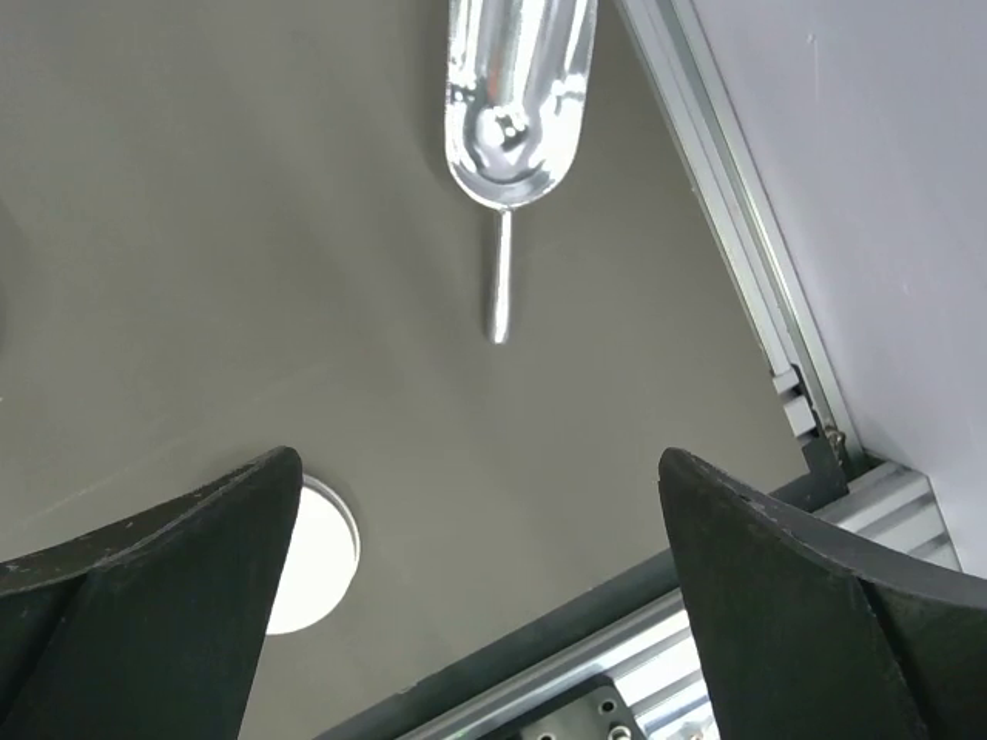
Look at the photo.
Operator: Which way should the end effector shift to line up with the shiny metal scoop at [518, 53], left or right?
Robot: Right
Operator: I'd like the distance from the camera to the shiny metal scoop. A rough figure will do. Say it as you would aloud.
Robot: Two hundred fifty-two millimetres
